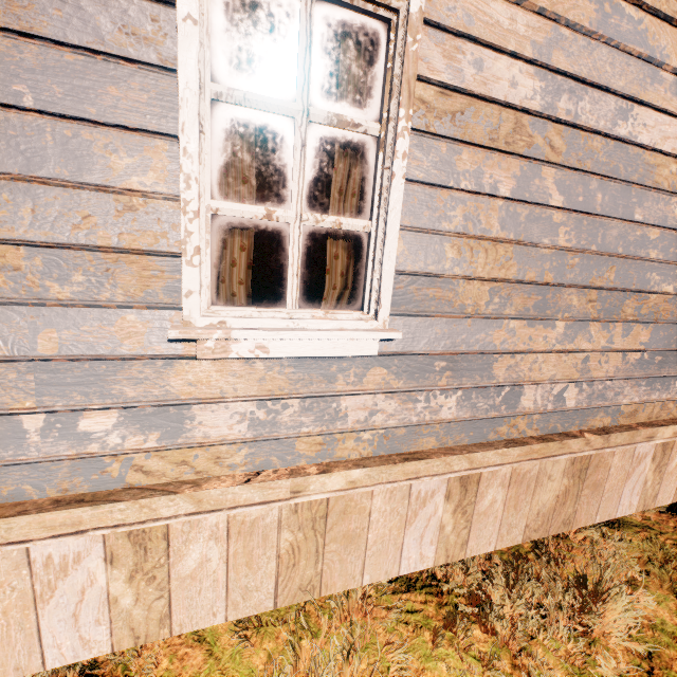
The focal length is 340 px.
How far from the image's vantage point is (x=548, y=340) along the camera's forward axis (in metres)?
2.16

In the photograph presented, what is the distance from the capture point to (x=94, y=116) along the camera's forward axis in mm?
1174

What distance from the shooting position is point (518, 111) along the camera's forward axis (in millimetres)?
1729

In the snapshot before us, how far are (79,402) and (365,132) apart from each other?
1.68 meters

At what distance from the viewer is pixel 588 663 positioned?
2104 millimetres

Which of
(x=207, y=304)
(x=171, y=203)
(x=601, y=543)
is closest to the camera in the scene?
(x=171, y=203)

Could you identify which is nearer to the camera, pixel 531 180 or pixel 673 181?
pixel 531 180

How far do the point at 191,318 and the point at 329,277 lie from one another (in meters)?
0.71

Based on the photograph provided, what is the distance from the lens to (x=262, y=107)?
1.39m

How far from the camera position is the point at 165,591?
5.93 feet

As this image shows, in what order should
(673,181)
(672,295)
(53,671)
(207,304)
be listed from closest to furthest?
(207,304), (53,671), (673,181), (672,295)

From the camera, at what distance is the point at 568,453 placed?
2.34 meters

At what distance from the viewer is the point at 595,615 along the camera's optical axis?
2.35 metres

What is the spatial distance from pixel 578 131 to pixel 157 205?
86.9 inches

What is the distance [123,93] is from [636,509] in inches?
190

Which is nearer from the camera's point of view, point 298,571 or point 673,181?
point 298,571

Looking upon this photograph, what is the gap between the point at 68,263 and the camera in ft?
4.12

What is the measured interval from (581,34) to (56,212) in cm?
258

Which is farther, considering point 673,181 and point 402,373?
point 673,181

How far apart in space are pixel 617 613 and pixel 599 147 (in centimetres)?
304

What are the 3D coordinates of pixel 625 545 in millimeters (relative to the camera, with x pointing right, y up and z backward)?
(2597, -1870, -3061)

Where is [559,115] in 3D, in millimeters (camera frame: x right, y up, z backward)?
(1170, 1181, -1796)

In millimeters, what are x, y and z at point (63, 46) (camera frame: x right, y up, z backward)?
(-903, 962, -1113)
